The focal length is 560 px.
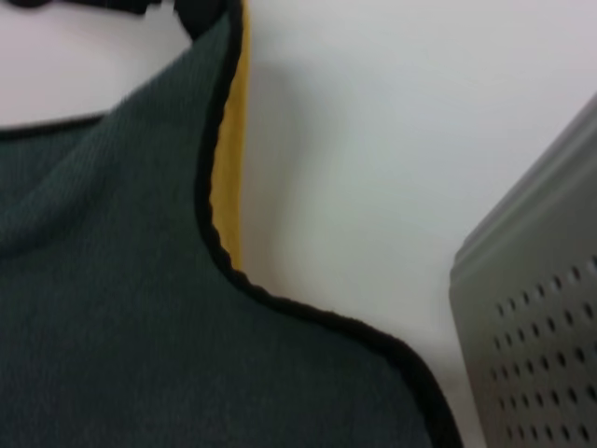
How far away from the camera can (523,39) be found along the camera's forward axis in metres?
0.349

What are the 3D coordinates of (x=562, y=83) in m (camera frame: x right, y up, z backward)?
(0.153, 0.084, -0.337)

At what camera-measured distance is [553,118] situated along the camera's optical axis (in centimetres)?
32.9

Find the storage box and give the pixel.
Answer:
(532,318)

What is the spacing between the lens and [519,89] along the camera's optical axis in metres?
0.337

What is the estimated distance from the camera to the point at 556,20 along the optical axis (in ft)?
1.163

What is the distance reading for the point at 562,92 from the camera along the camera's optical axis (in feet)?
1.099

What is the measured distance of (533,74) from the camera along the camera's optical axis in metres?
0.340

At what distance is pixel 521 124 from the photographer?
0.328m

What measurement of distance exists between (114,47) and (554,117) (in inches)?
10.79

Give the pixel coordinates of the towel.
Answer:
(122, 309)

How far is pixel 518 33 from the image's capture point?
35.1 centimetres

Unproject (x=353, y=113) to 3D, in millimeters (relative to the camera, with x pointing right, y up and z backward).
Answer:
(29, 66, -335)
